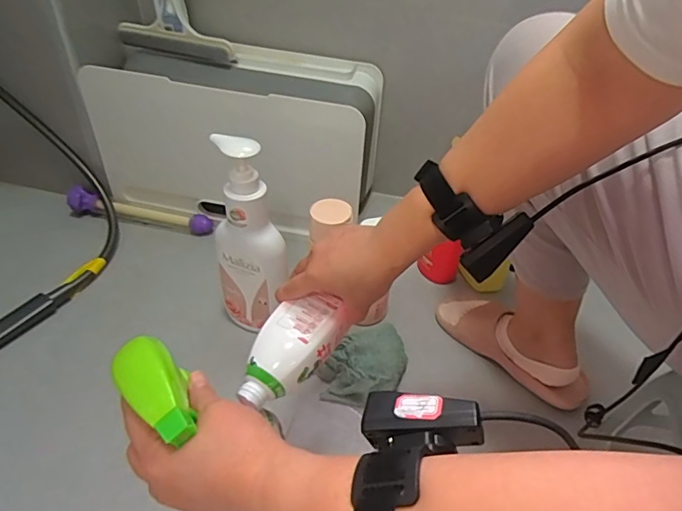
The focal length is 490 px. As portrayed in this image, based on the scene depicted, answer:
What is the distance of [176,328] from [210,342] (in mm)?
61

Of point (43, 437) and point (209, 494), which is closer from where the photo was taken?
point (209, 494)

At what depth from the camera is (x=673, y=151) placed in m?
0.40

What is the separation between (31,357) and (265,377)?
46.6cm

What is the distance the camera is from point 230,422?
0.30m

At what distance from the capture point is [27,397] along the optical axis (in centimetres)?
69.6

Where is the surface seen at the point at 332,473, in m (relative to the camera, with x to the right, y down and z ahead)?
(-0.004, 0.113, 0.255)

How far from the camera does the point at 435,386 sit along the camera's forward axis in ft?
2.40

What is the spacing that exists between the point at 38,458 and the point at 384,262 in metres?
0.52

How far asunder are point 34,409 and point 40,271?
12.36 inches

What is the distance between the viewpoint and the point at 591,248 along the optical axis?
18.06 inches

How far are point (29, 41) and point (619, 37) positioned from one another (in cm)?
91.2

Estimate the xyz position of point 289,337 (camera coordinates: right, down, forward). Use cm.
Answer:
(-4.9, 8.0, 47.8)

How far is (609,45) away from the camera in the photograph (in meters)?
0.30

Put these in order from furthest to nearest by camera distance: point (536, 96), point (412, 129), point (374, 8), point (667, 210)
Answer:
1. point (412, 129)
2. point (374, 8)
3. point (667, 210)
4. point (536, 96)

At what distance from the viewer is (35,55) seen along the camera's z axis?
85.7 cm

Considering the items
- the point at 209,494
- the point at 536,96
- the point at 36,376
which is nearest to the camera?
the point at 209,494

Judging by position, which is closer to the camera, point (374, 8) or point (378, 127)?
point (374, 8)

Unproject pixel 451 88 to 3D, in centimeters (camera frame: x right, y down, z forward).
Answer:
(21.8, -32.9, 94.8)

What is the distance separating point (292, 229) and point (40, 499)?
532mm

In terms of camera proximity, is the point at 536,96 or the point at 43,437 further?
the point at 43,437

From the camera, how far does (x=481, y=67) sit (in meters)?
0.92

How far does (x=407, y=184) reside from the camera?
3.440 ft
